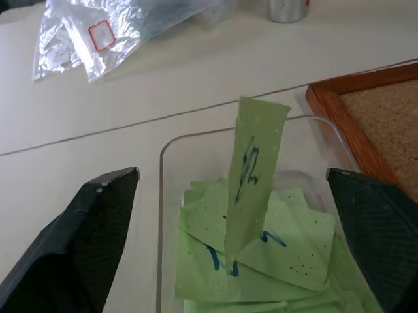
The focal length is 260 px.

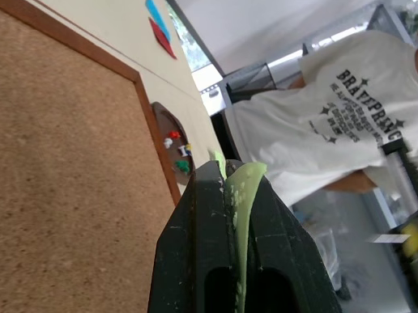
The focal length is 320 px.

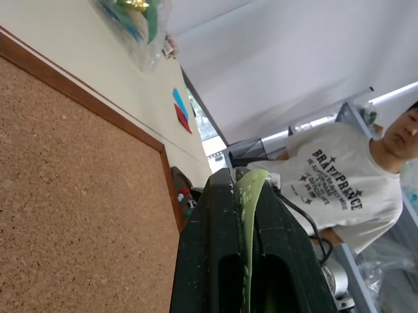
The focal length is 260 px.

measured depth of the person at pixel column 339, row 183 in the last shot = 0.958 meters.
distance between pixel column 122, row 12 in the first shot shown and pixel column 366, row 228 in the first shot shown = 0.364 meters.
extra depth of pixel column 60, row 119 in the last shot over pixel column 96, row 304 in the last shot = 0.028 meters.
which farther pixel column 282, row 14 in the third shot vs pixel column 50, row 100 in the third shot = Pixel column 282, row 14 in the third shot.
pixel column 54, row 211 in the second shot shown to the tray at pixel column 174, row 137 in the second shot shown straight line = 0.229 meters.
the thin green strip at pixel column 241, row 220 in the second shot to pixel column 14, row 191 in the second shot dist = 0.113 meters.
